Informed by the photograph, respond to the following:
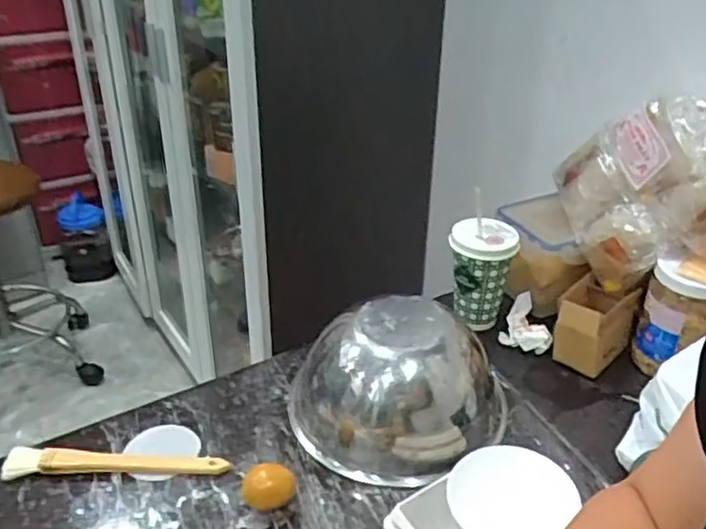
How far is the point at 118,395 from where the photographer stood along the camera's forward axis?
81.46 inches

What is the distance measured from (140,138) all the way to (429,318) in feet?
5.33

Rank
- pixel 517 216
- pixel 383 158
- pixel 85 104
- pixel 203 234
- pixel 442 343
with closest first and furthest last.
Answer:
pixel 442 343
pixel 517 216
pixel 383 158
pixel 203 234
pixel 85 104

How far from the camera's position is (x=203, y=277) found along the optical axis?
6.755ft

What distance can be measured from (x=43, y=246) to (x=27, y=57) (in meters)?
0.72

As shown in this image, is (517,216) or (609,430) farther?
(517,216)

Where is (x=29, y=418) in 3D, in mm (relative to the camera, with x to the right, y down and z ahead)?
(-891, 427, 1948)

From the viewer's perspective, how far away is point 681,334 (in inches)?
31.94

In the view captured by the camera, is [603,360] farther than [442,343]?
Yes

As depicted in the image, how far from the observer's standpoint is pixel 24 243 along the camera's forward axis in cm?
262.8

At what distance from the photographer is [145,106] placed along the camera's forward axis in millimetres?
2074

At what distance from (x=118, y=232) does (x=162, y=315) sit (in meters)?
0.66

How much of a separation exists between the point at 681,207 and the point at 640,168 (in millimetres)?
72

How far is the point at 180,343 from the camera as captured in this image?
2.13m

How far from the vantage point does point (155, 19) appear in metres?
1.65

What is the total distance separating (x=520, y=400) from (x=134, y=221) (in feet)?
6.39

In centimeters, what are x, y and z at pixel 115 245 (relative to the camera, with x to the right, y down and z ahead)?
(-90.7, -7.4, 267.6)

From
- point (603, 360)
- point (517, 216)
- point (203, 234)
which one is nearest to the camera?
point (603, 360)

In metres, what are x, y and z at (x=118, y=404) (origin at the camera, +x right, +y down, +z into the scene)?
(-0.691, 0.414, 2.063)

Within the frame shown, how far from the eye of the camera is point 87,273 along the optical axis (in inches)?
108.96

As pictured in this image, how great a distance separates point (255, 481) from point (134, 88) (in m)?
1.64

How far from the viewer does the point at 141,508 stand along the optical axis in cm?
69.6

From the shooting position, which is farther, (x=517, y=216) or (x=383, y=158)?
(x=383, y=158)
